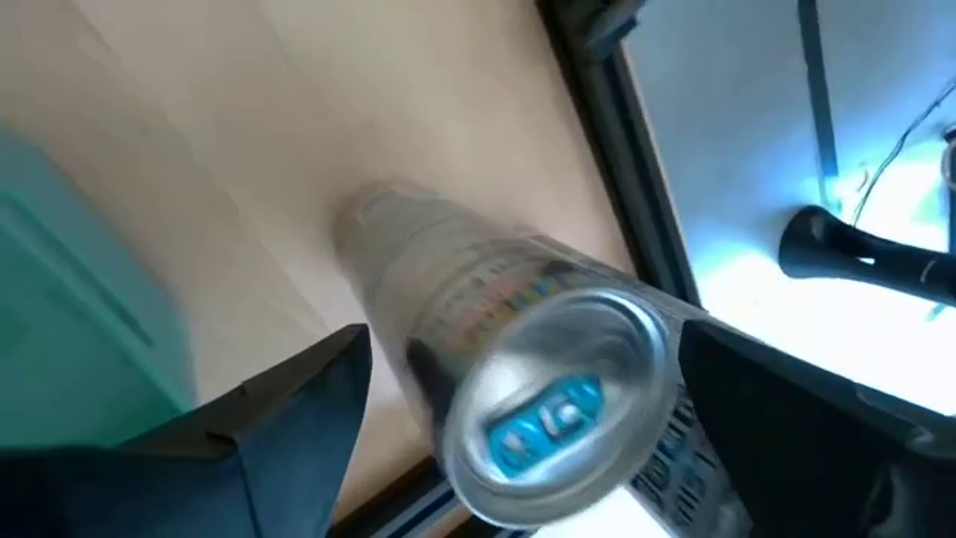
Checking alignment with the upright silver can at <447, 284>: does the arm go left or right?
Left, no doubt.

